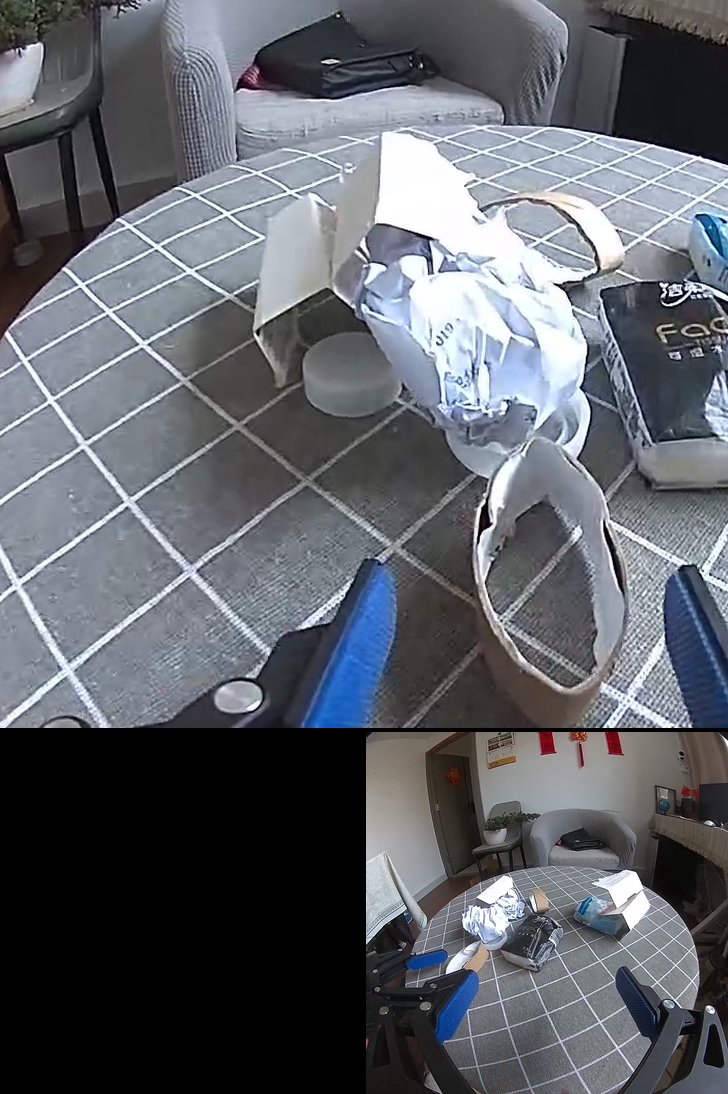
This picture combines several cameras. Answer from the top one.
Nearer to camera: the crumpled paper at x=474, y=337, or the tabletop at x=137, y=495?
crumpled paper

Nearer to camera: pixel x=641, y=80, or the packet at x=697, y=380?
packet at x=697, y=380

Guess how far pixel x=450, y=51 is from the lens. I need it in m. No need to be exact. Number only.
1.20

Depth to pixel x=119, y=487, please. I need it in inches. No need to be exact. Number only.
7

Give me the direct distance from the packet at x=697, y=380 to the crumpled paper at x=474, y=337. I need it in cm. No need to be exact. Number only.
7

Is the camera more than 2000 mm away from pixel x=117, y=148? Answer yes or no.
no

